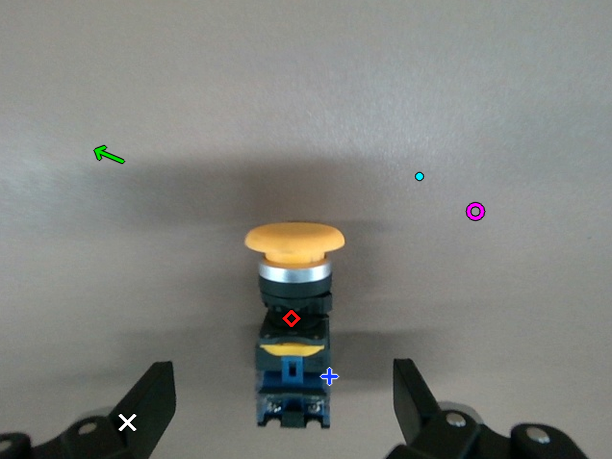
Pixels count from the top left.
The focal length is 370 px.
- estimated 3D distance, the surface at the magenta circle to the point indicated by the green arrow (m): 0.17
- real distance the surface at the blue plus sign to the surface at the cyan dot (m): 0.10
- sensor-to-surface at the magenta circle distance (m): 0.16
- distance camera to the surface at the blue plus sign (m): 0.18
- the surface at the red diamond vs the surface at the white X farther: surface at the red diamond
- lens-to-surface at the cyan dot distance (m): 0.16
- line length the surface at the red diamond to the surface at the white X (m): 0.07
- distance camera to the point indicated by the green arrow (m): 0.16
